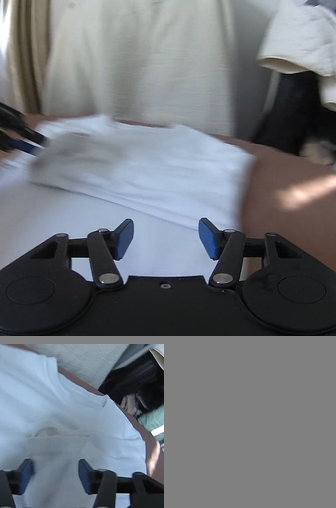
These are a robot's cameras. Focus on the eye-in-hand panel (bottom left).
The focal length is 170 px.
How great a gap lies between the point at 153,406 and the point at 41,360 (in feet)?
2.813

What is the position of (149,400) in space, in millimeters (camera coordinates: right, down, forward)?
(423, -157, 959)

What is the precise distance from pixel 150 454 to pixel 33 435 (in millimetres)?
510

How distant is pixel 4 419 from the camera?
0.554 feet

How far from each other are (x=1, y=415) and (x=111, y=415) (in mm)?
286

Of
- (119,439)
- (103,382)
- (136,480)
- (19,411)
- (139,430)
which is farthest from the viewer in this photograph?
(103,382)

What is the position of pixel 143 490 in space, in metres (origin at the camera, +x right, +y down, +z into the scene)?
(0.035, 0.034, 0.083)

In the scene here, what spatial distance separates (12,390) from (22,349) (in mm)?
123

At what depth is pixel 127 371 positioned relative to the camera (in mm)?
762

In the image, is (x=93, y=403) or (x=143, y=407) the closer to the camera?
(x=93, y=403)

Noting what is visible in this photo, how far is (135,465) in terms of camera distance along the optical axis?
1.290 feet

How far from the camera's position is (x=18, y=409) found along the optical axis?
7.46 inches

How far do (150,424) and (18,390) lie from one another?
0.920 meters

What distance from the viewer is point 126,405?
40.43 inches

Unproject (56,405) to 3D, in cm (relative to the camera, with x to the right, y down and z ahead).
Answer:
(-3.8, -3.2, 25.5)

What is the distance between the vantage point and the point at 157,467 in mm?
598

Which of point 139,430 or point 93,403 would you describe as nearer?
point 93,403

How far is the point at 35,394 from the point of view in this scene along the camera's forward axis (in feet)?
0.738

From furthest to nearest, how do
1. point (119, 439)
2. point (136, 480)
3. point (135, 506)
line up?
1. point (119, 439)
2. point (136, 480)
3. point (135, 506)

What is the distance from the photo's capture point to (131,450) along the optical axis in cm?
40.9

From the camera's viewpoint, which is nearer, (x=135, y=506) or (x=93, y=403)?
(x=135, y=506)

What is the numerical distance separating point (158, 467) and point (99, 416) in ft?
1.388

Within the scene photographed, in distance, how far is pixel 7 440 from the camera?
163mm
